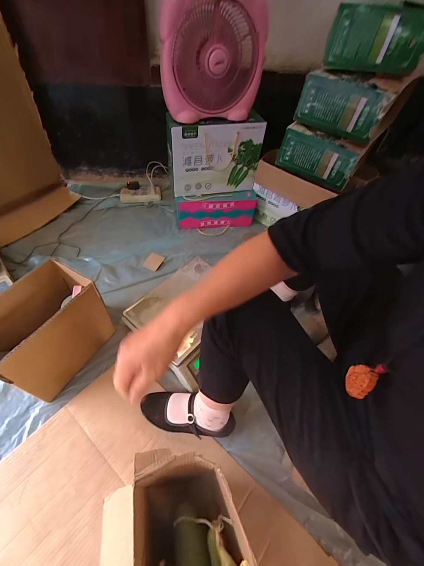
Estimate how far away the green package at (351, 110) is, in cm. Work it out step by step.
Edges: (302, 89), (384, 115)
Physical span ≈ 27.9 cm
Span in the image = √((384 − 302)² + (115 − 89)²) = 86 px
Focal length ≈ 250 px
Distance = focal length × physical span / span in the image = 250 × 27.9 / 86 = 81.1 cm
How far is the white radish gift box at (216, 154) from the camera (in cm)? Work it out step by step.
Edges: (167, 153), (260, 153)
Physical span ≈ 36.4 cm
Span in the image = 260 − 167 = 93 px
Distance = focal length × physical span / span in the image = 250 × 36.4 / 93 = 97.8 cm
